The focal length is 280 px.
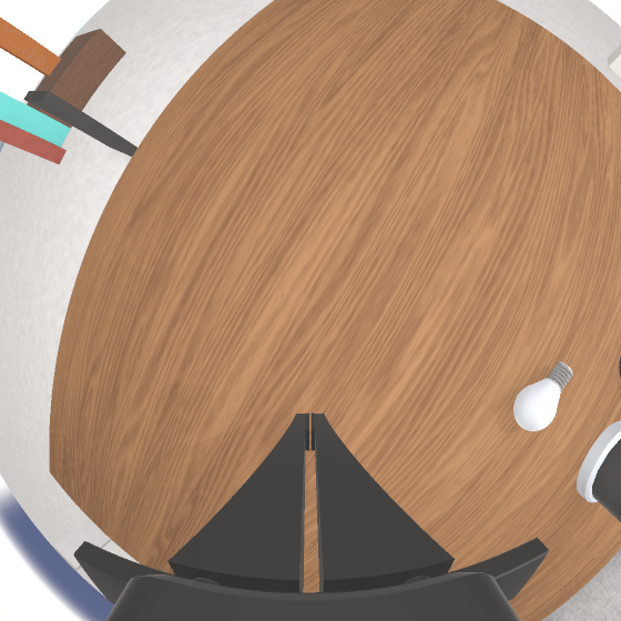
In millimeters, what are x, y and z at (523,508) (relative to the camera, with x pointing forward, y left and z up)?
(159, -201, -187)

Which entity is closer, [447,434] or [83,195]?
[447,434]

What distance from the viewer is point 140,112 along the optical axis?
3.298ft

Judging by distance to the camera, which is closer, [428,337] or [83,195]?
[428,337]

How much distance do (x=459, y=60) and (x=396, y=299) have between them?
9.48 inches

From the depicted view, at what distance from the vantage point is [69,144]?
1.107m

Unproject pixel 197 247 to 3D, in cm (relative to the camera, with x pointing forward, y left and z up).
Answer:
(19.5, 8.5, 4.7)

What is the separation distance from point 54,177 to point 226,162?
6.598 ft

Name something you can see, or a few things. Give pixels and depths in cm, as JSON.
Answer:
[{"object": "bulb", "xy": [541, 399], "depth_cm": 13.3}]

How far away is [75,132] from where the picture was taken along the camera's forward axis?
3.605 ft

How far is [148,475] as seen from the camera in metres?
0.213

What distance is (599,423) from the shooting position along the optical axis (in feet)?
0.479

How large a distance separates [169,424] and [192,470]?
0.047 metres

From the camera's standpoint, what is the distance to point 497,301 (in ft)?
0.540

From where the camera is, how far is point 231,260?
19.1cm

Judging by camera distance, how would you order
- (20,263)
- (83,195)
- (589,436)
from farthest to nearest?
(20,263) > (83,195) > (589,436)

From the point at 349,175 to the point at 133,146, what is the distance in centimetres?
123.6

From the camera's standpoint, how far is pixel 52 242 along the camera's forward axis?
3.669 ft
